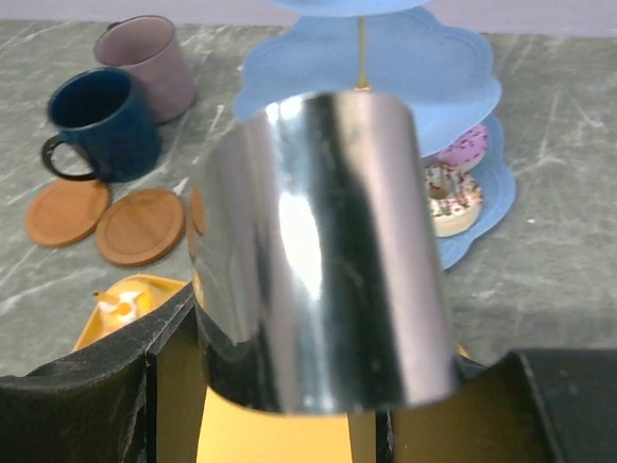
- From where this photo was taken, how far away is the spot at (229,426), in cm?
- Around 33 centimetres.
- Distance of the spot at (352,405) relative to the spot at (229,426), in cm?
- Around 30 centimetres.
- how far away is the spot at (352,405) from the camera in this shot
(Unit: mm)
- Around 70 millimetres.
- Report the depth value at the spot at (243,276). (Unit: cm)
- Around 8 centimetres.
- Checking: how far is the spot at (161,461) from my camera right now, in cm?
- Around 9 centimetres.
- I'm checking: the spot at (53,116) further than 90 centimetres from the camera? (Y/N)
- N.
